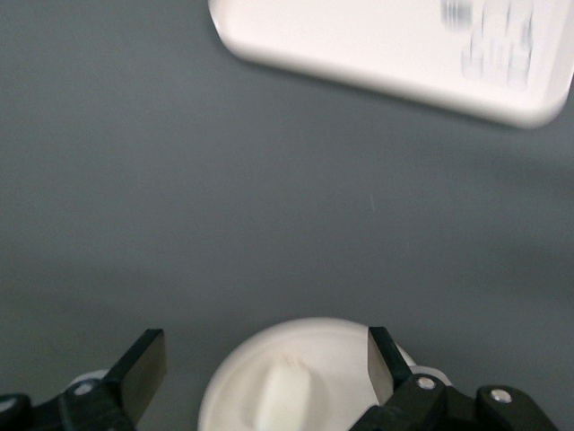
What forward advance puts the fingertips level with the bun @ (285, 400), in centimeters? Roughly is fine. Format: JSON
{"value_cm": 13}
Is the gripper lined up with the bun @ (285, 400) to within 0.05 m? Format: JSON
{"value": false}
